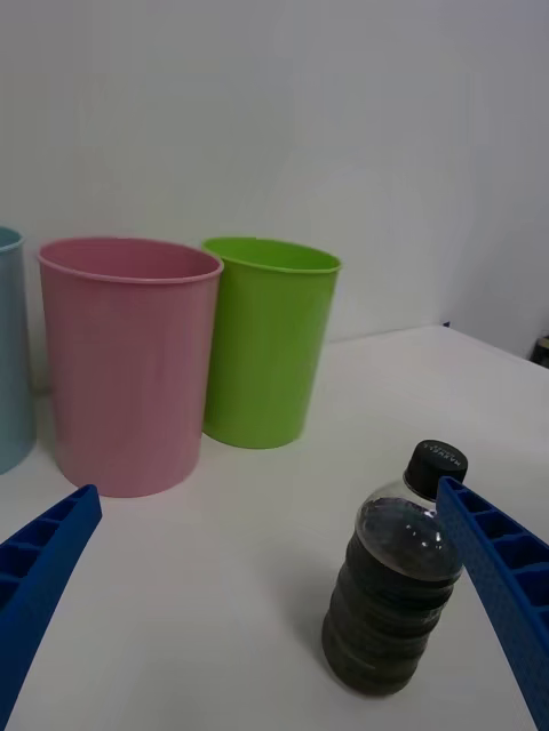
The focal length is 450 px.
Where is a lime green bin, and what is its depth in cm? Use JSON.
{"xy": [269, 340], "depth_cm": 47.8}
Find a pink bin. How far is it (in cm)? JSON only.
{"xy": [128, 363], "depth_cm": 37.3}
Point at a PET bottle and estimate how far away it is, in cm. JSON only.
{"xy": [395, 571], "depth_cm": 25.5}
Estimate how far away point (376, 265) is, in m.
0.871
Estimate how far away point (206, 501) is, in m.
0.450
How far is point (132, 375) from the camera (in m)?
0.379
